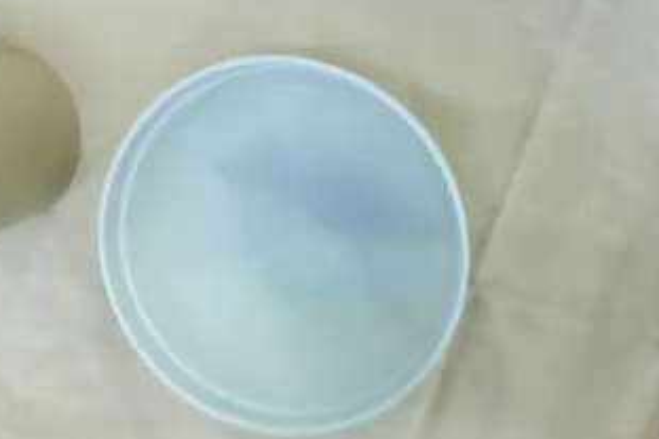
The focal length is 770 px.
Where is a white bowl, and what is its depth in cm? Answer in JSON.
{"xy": [286, 243], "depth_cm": 26.2}
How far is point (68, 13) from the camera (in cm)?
26.0
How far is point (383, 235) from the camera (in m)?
0.254
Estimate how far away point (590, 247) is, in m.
0.252
